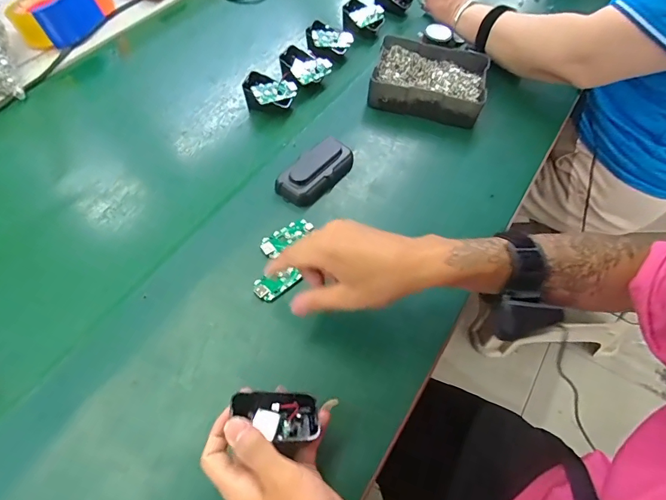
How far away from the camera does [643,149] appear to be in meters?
0.642

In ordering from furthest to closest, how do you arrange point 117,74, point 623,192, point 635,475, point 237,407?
point 117,74
point 623,192
point 635,475
point 237,407

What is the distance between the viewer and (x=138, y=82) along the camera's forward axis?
2.562ft

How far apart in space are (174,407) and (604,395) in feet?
3.927

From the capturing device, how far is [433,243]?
1.172 ft

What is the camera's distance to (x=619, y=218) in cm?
72.0

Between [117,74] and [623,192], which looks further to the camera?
[117,74]

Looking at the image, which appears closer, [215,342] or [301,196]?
[215,342]

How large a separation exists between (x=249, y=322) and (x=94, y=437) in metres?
0.161

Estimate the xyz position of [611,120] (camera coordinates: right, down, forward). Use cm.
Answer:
(44.2, -20.5, 64.9)

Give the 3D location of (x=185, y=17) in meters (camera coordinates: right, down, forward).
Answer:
(-0.270, -0.427, 0.752)

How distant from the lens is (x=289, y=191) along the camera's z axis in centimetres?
49.4

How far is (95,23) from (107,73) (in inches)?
4.18

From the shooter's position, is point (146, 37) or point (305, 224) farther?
point (146, 37)

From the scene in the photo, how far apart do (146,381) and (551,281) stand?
1.254 ft

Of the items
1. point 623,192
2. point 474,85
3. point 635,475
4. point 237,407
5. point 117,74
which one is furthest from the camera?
point 117,74

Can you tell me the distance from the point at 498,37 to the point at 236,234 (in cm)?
47.4

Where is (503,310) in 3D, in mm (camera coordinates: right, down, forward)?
(146, 51, 351)

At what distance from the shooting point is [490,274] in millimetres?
350

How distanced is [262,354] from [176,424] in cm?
9.6

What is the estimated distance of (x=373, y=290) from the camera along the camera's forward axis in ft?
1.130

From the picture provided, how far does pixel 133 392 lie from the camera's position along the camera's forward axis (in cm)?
37.3

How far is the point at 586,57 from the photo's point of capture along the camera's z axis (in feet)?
1.826
